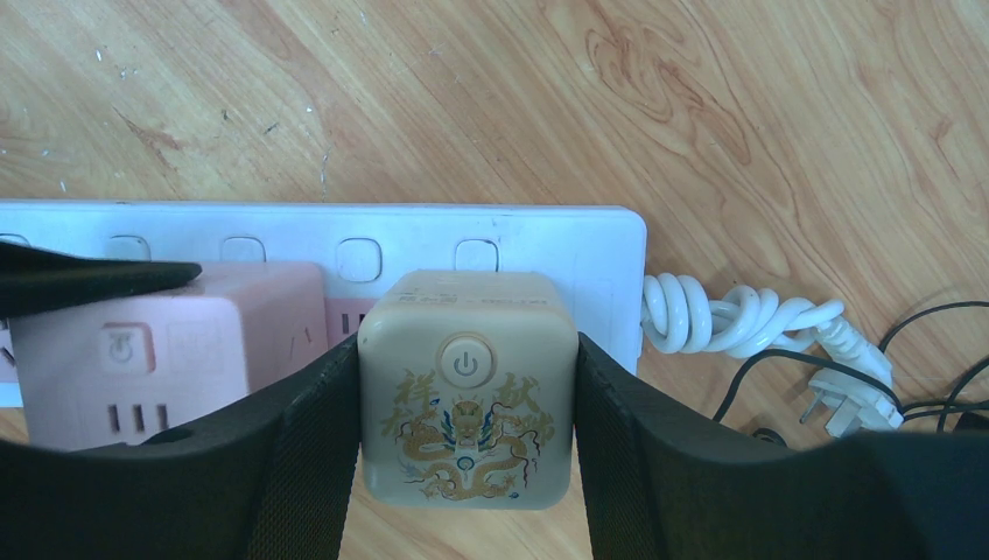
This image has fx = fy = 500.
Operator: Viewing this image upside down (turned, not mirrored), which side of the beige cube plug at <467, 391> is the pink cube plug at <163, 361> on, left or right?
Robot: right
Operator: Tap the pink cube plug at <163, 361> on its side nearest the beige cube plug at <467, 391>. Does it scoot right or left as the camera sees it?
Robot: left
